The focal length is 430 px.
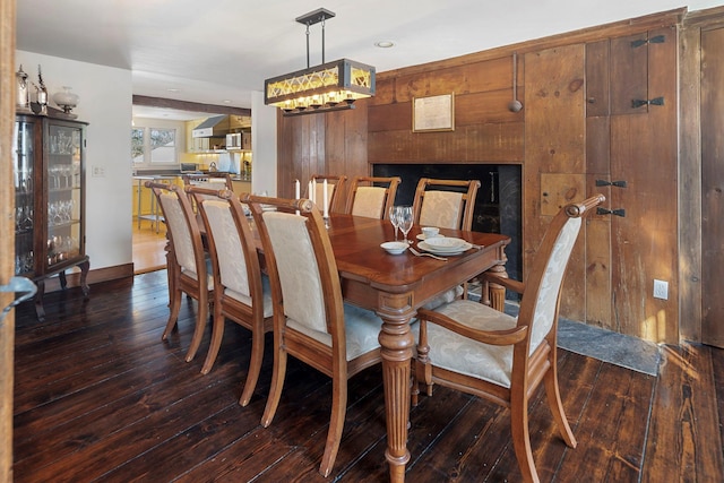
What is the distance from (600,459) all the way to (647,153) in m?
1.98

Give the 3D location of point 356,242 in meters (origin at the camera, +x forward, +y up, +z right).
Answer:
(2.16, -0.01, -0.03)

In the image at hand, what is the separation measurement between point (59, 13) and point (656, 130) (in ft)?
12.6

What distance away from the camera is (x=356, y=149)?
4500 millimetres

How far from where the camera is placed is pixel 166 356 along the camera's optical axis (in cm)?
255

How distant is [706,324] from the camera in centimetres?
274

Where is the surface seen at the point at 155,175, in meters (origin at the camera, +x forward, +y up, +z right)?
(8.92, 1.37, -4.32)

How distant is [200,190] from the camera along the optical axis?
2098mm

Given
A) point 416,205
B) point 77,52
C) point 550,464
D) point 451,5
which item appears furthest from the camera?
point 77,52

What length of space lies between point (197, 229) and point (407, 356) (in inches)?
57.7

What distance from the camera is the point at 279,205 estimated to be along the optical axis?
1.53 metres

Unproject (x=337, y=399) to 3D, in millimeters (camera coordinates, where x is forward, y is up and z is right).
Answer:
(1644, -611, -94)

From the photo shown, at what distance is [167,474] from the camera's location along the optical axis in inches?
62.4

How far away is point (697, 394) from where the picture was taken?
2143 mm

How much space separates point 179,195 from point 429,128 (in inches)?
92.8

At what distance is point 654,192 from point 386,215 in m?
1.79

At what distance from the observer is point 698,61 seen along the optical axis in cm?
261

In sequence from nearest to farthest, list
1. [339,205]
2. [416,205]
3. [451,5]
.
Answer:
[451,5] < [416,205] < [339,205]

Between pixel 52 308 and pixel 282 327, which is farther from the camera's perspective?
pixel 52 308

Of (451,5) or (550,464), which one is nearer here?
(550,464)

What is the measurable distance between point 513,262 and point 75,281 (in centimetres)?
401

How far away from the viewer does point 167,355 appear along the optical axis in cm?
257

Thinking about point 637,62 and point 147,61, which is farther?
point 147,61
